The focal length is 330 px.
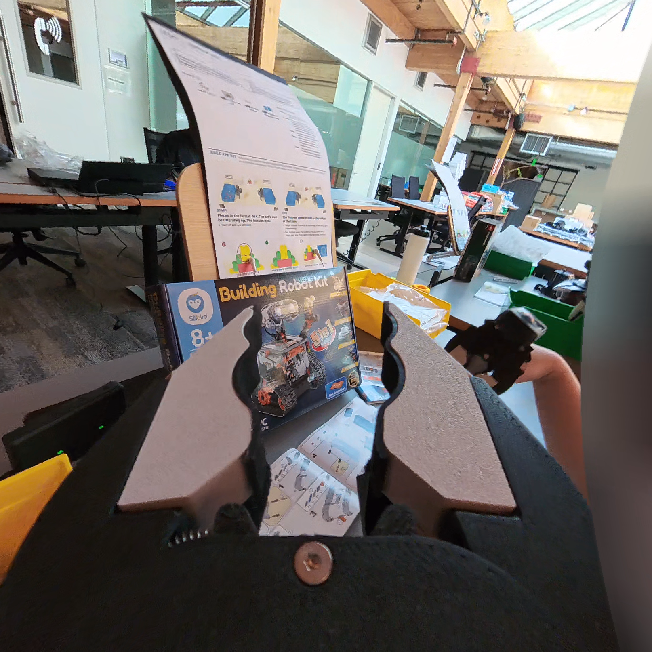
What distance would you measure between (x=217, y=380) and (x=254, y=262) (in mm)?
478

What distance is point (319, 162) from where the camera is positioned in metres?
0.636

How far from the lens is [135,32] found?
11.811ft

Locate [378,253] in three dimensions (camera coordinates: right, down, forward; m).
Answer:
(0.775, -1.069, 4.862)

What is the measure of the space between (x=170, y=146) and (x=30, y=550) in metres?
2.786

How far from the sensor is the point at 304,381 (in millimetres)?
512

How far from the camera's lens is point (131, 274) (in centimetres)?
248.0

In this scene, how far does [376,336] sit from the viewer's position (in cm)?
85.4

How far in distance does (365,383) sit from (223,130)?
19.50 inches

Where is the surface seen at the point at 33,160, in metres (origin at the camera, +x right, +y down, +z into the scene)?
(-1.326, -0.749, 1.489)

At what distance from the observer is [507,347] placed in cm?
42.7

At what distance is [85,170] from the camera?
1.269m

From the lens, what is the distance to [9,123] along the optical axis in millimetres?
3038

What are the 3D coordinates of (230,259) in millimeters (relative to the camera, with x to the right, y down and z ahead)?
(-148, -103, 507)

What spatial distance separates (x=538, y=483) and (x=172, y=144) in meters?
2.803

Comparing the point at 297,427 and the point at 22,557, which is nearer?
the point at 22,557

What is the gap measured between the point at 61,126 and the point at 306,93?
3327 mm

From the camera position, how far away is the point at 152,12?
142.72 inches

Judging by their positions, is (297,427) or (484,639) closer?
(484,639)
